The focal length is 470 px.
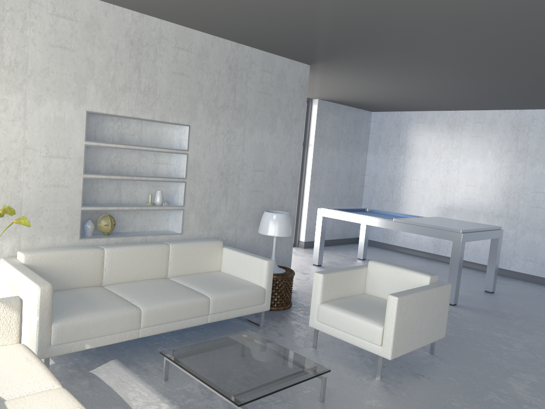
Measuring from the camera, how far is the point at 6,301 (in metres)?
2.41

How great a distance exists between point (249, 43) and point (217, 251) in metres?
1.97

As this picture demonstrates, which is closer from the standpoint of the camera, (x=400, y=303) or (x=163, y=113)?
(x=400, y=303)

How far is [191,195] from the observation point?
4327 millimetres

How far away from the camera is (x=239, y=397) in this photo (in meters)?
2.45

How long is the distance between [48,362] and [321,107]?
6.04 m

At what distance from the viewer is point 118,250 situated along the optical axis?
3640 millimetres

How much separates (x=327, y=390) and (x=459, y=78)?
12.2ft

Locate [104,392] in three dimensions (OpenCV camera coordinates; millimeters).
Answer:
(-979, 1093, 2743)

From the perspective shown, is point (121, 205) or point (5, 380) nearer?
point (5, 380)

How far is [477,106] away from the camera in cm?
701

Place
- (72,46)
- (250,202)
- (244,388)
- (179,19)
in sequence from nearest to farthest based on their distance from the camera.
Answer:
(244,388) → (72,46) → (179,19) → (250,202)

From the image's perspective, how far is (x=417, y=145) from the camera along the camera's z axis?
8.17 meters

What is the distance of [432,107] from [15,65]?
20.1 feet

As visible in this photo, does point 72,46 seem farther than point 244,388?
Yes

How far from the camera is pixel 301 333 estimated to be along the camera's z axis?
400 cm

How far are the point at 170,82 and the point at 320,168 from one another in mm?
4364

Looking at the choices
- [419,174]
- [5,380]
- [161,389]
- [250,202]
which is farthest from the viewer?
[419,174]

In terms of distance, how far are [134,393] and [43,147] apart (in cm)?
185

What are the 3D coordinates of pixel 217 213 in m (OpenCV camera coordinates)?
(-0.53, 0.09, 4.56)

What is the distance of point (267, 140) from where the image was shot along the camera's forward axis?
489cm

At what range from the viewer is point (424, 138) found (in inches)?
318

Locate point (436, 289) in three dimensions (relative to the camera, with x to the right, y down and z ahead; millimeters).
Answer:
(1225, 634, 3523)
